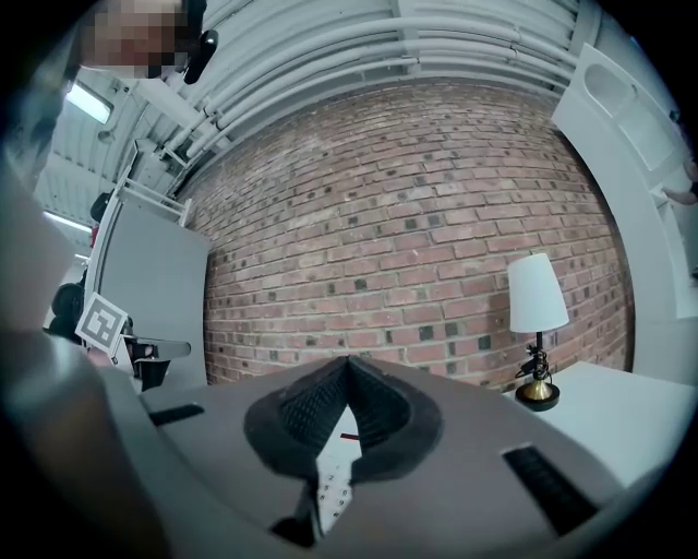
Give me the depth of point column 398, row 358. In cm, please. 45.4 cm or so.
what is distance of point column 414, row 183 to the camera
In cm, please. 53.5 cm from the camera.
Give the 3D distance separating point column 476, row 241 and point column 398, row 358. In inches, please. 17.3 in
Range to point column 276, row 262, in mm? 646 mm.
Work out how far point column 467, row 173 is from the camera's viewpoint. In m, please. It's 0.484 m away.
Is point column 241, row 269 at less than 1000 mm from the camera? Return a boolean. True
